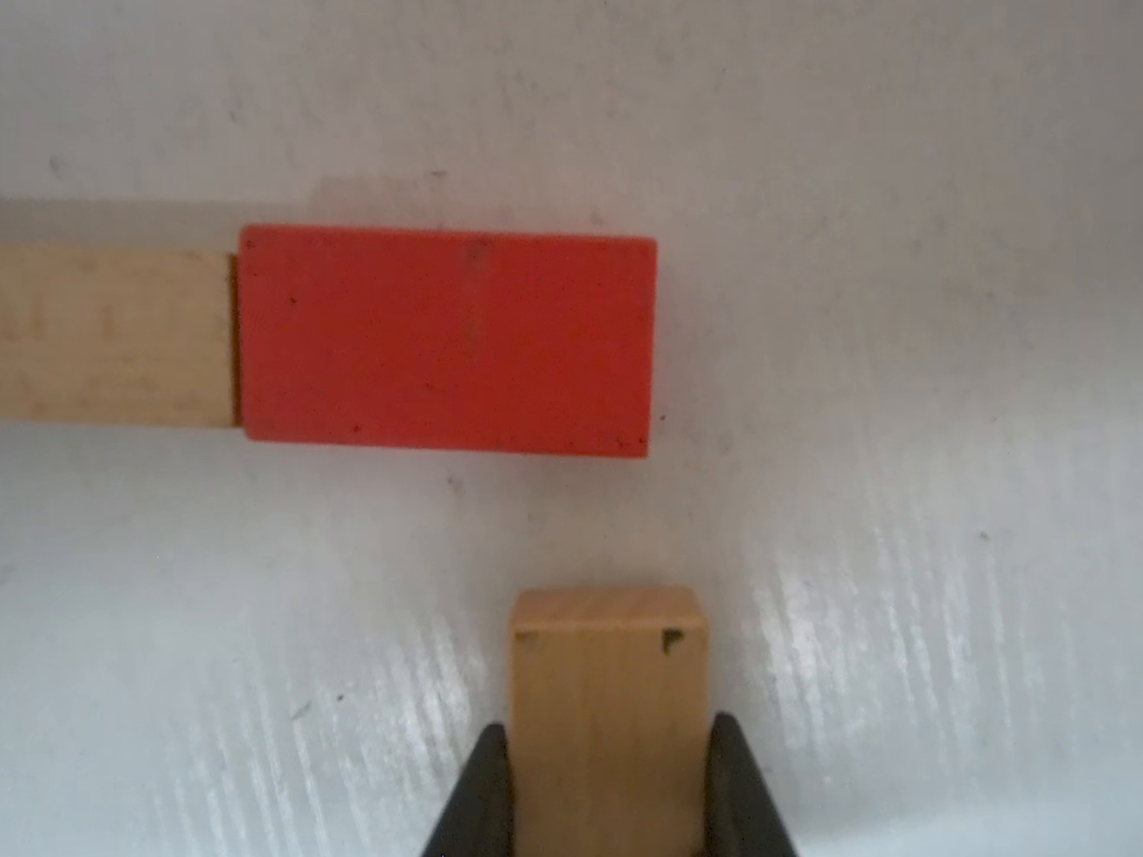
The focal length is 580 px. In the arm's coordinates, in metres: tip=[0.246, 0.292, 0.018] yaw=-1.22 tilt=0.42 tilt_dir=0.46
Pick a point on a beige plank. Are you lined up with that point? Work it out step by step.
Beige plank: at (607, 734)
Going straight down, the gripper lands at: (589, 761)
Offset right in the picture ≈ 0.003 m
Offset up in the picture ≈ 0.008 m
Picture right, in the arm's axes = (cos(yaw), sin(yaw)) = (cos(-1.22), sin(-1.22)) = (0.344, -0.939)
Picture up, in the arm's axes = (-sin(yaw), cos(yaw)) = (0.939, 0.344)
Move = offset right * picture right + offset up * picture up = 0.003 * (0.344, -0.939) + 0.008 * (0.939, 0.344) = (0.009, 0.000) m
Target = tip + move = (0.246, 0.292) + (0.009, 0.000) = (0.255, 0.292) m
Distance to move = sqrt(0.009^2 + 0.000^2) = 0.009 m
Lined up (within 0.02 m)? 0.009 < 0.02, so yes
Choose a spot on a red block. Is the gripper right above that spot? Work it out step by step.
Red block: at (411, 336)
Going straight down, the gripper lands at: (589, 761)
Offset right in the picture ≈ -0.027 m
Offset up in the picture ≈ 0.063 m
Picture right, in the arm's axes = (cos(yaw), sin(yaw)) = (cos(-1.22), sin(-1.22)) = (0.344, -0.939)
Picture up, in the arm's axes = (-sin(yaw), cos(yaw)) = (0.939, 0.344)
Move = offset right * picture right + offset up * picture up = -0.027 * (0.344, -0.939) + 0.063 * (0.939, 0.344) = (0.050, 0.047) m
Target = tip + move = (0.246, 0.292) + (0.050, 0.047) = (0.296, 0.339) m
Distance to move = sqrt(0.050^2 + 0.047^2) = 0.069 m
Lined up (within 0.02 m)? 0.069 >= 0.02, so no
